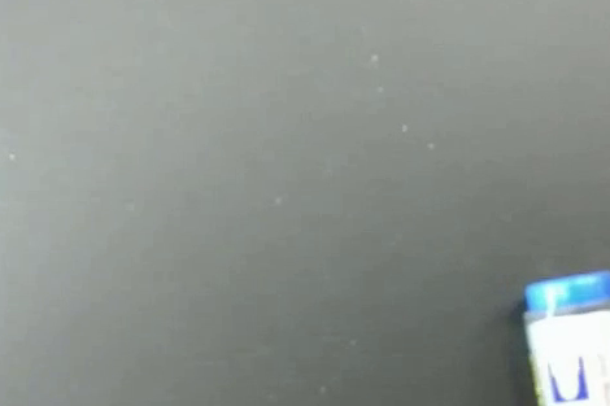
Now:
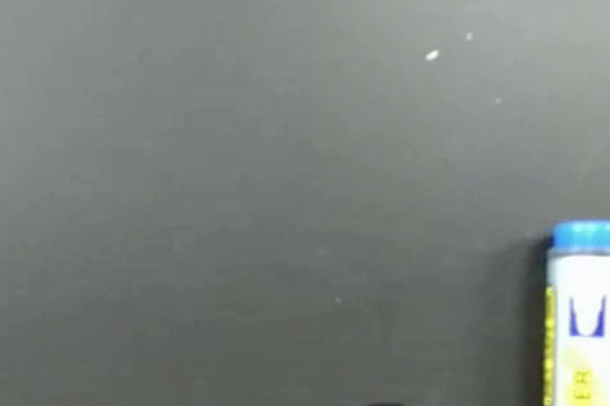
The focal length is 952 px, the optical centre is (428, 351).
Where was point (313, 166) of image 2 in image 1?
out of view
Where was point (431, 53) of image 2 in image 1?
out of view
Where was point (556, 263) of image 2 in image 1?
moved
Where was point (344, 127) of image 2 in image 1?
out of view
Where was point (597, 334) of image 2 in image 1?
moved
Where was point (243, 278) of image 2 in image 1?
out of view
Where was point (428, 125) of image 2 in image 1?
out of view
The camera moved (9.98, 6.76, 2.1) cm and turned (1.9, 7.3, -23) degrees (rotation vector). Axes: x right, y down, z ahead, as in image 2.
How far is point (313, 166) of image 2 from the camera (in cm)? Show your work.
Same point in image 1: out of view, so can't triangulate
Depth by eye ~ 18.7 cm
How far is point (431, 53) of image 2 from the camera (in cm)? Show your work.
Same point in image 1: out of view, so can't triangulate
Depth by eye ~ 19.1 cm
